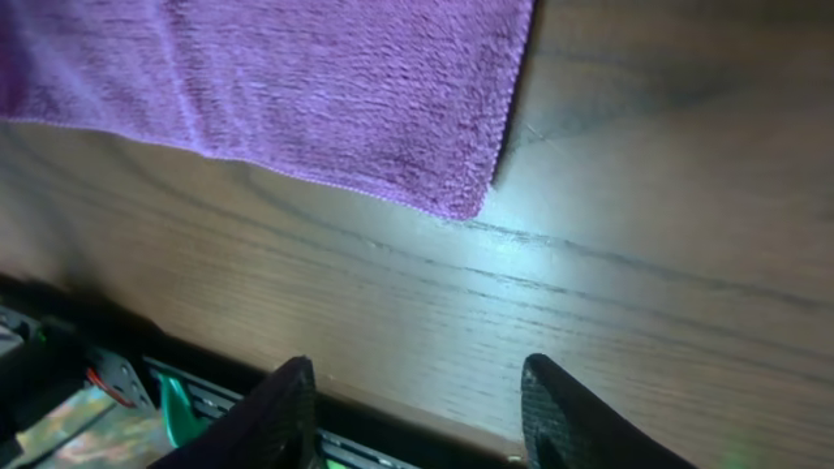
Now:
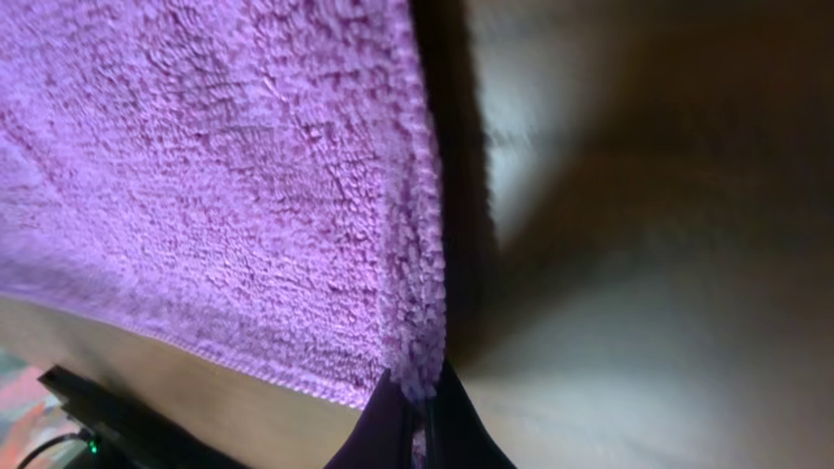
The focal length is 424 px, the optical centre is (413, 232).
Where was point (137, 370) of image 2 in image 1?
[130, 253]
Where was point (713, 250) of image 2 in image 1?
[624, 113]
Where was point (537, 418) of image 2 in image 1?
[518, 231]
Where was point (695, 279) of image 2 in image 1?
[615, 128]
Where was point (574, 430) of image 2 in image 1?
[538, 236]
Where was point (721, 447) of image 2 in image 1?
[611, 232]
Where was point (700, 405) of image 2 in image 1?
[606, 205]
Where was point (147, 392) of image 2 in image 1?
[127, 280]
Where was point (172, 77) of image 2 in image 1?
out of view
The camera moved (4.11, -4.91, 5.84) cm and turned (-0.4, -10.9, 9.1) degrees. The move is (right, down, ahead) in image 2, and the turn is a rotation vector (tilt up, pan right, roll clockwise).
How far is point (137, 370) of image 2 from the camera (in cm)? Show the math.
Same point in image 1: (130, 253)
Lens distortion: small
With the camera's turn undone = (130, 253) rotated by (0.4, 10.9, -9.1) degrees = (240, 282)
Shift in x = 240 - 137 = 103 px
Pixels from centre = 240 - 413 = -173 px
Depth = (focal length · move right - pixels from centre · move ahead) / shift = (424 · 4.11 - (-173) · 5.84) / 103 = (1742.64 - (-1010.32)) / 103 = 2752.96 / 103 = 26.7 cm
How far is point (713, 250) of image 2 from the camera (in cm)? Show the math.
Same point in image 1: (624, 113)
Lens distortion: small
With the camera's turn undone = (624, 113) rotated by (0.4, 10.9, -9.1) degrees = (711, 52)
Shift in y = 52 - 250 = -198 px
Pixels from centre = 52 - 232 = -180 px
Depth = (focal length · move down - pixels from centre · move ahead) / shift = (424 · (-4.91) - (-180) · 5.84) / (-198) = (-2081.84 - (-1051.2)) / (-198) = -1030.64 / (-198) = 5.2 cm
